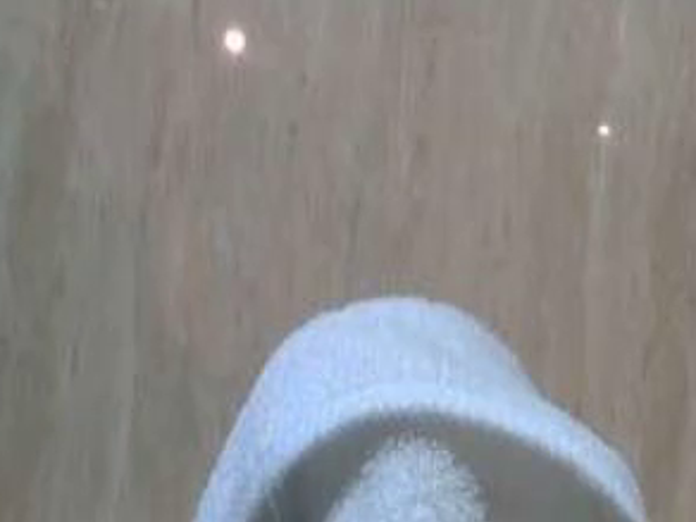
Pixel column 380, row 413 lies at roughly 6.6 inches from the camera.
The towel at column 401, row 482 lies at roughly 6.4 inches from the camera.
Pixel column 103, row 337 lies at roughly 15.1 inches from the camera.
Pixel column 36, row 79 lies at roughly 15.2 inches from the camera.
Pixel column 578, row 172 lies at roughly 16.7 inches from the camera.
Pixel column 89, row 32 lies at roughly 15.4 inches from the camera.
